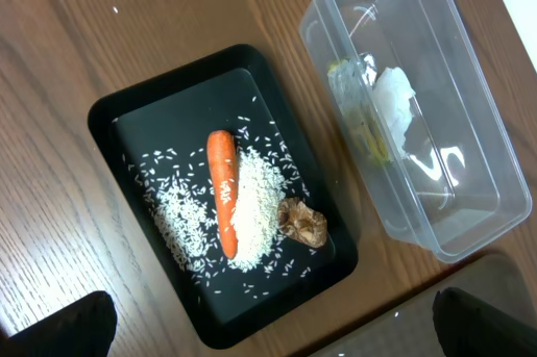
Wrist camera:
Query: how far ahead along the gripper direction is the carrot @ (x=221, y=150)
(in centimetres) Reply in plain English.
Result: Along where the gripper points, the separation between its tips and the carrot is 26.3 centimeters.
Query: Distance, please: fingertips to the black tray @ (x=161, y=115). (in centimetres) Reply in plain English.
Result: The straight-line distance between the gripper tips and the black tray is 31.5 centimeters.
Query: Please say whether the carrot lies to the right of the robot's hand.
Result: No.
